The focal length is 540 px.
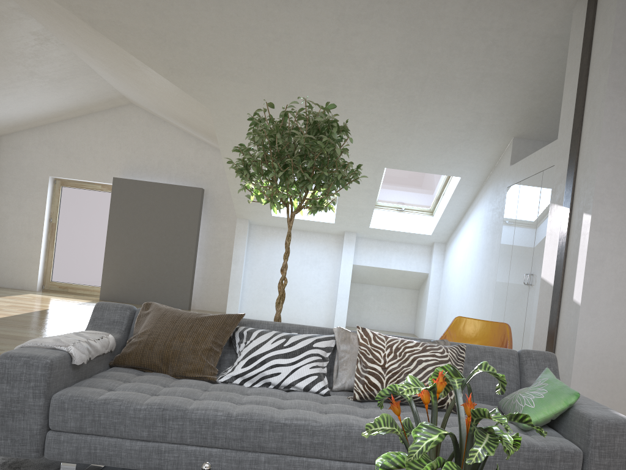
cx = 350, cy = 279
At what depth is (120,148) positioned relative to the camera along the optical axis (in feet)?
33.2

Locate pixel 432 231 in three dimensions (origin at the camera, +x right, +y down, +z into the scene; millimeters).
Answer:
(1370, -809, 9072)

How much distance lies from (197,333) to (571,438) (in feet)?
5.82

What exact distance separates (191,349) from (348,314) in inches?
307

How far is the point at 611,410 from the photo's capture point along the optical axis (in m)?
2.32

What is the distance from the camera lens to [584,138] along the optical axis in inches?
167

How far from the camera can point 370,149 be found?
23.0 feet

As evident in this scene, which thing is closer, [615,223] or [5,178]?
[615,223]

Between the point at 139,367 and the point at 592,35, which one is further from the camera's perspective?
the point at 592,35

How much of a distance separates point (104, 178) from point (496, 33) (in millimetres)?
7809

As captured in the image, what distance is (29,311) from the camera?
7.22 meters

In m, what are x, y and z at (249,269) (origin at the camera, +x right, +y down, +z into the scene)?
(-1.76, -0.18, 9.43)

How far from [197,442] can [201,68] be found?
193 inches

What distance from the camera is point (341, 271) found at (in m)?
9.33

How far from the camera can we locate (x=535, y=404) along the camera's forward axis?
240 centimetres

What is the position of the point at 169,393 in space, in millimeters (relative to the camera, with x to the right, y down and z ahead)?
(-758, 474, 2274)

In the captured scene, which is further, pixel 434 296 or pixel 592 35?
pixel 434 296

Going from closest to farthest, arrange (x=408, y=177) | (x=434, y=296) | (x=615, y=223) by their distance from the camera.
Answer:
(x=615, y=223) < (x=408, y=177) < (x=434, y=296)

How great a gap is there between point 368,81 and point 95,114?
659cm

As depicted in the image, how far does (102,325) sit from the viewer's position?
111 inches

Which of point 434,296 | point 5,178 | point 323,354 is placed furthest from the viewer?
point 5,178

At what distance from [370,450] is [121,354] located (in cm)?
132

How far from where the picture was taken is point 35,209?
1009 centimetres
